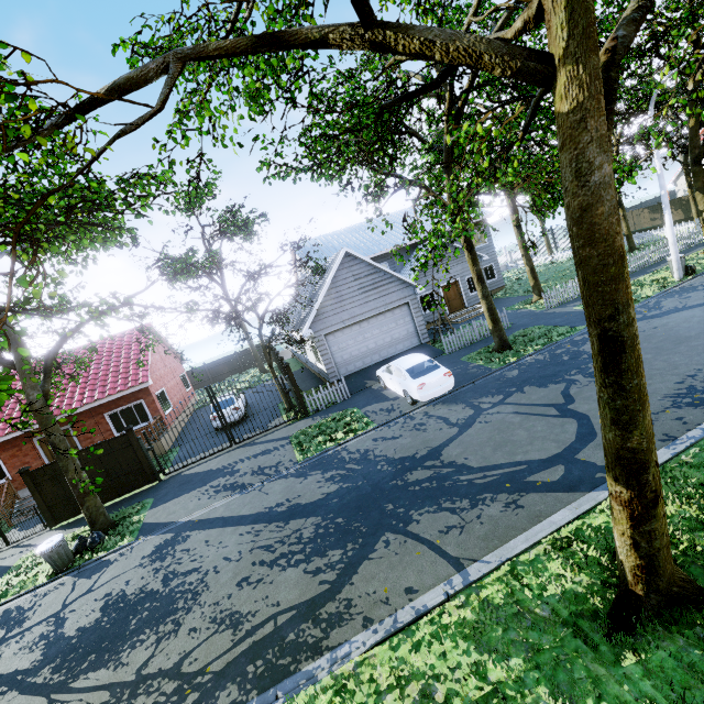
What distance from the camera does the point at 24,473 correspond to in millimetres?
13258

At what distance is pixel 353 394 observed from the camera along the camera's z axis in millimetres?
16875

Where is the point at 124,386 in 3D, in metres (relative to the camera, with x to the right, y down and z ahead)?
(-11.99, 1.83, 18.58)

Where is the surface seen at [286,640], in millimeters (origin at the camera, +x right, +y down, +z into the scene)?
(-1066, 4701, 5730)

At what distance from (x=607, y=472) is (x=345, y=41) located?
19.4 feet

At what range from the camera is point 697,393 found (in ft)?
26.7

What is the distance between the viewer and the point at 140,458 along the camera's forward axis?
14289mm

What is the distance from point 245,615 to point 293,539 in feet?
5.96

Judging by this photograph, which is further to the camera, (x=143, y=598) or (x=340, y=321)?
(x=340, y=321)

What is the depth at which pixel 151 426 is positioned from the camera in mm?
17688

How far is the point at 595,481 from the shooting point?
22.0ft

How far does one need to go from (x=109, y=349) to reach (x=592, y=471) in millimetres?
24491

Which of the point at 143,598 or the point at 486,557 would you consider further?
the point at 143,598

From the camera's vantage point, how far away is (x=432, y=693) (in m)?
4.30

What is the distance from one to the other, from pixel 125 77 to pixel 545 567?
9071mm

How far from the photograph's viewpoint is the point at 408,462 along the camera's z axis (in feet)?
31.4

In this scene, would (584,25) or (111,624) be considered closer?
(584,25)

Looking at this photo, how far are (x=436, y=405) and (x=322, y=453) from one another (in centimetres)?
437

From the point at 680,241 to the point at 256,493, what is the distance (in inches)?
1098

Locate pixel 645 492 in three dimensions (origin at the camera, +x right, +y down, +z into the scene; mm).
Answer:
(3282, 1570, 3941)

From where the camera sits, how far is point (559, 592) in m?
4.89

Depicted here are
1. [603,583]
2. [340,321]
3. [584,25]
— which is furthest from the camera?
[340,321]

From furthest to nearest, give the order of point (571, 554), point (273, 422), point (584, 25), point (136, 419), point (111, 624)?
point (136, 419), point (273, 422), point (111, 624), point (571, 554), point (584, 25)
